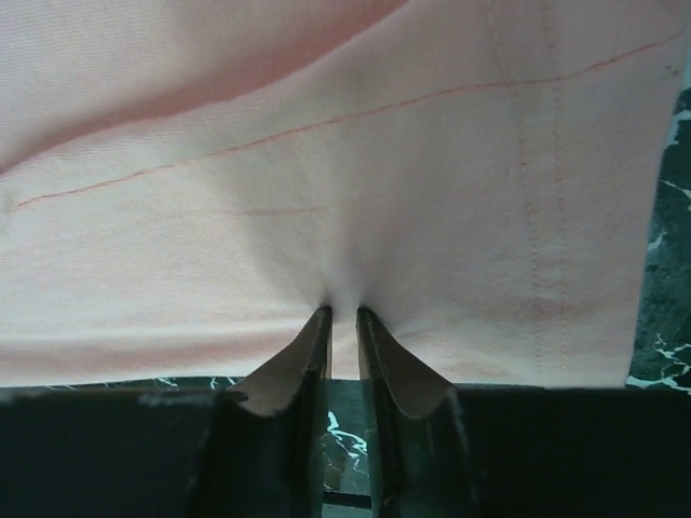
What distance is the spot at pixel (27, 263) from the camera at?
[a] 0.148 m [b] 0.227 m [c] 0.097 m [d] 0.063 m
[a]
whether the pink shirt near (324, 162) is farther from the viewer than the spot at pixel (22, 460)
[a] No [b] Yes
[b]
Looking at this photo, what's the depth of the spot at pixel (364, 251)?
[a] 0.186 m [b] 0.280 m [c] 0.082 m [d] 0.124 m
[d]
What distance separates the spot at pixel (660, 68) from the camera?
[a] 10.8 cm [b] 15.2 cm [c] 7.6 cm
[c]
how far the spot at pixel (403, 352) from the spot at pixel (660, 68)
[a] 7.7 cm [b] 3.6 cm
[a]
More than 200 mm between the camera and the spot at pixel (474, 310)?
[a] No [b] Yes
[a]
